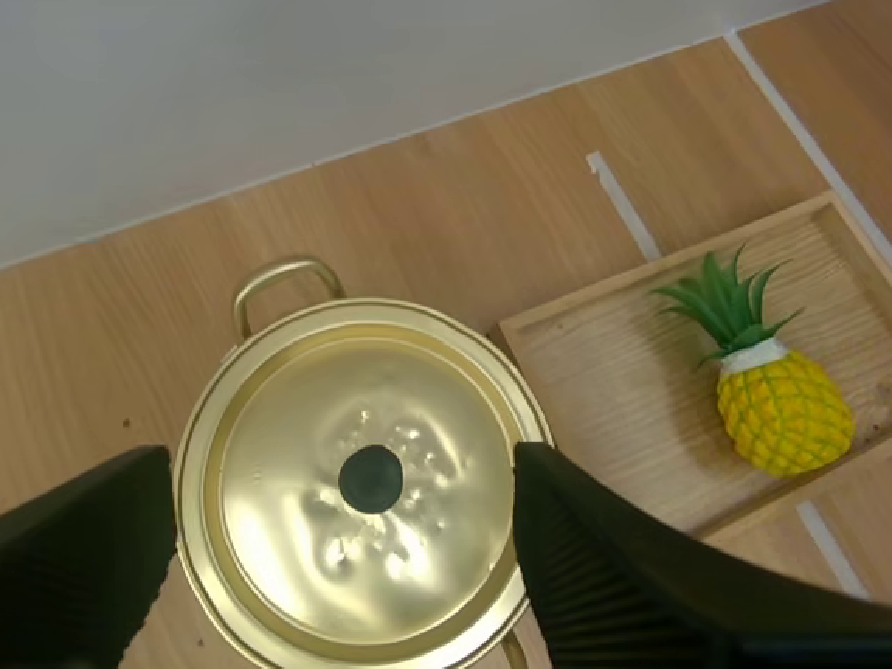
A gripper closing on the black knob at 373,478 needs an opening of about twenty-seven millimetres.
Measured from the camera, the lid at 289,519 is two hundred sixty-two millimetres away.
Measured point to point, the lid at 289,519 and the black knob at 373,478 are forty-two millimetres apart.
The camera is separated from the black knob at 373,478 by two hundred fifty-five millimetres.
